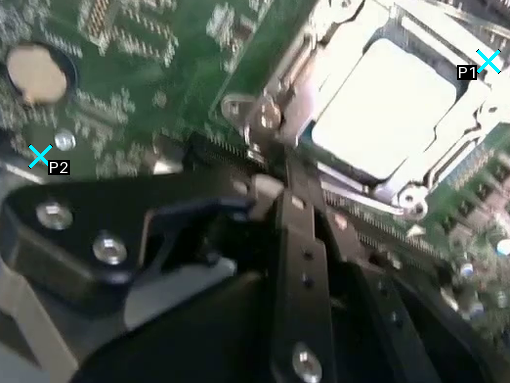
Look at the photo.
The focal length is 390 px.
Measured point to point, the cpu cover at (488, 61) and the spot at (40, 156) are 17.7 cm apart.
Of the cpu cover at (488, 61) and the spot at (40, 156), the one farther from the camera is the spot at (40, 156).
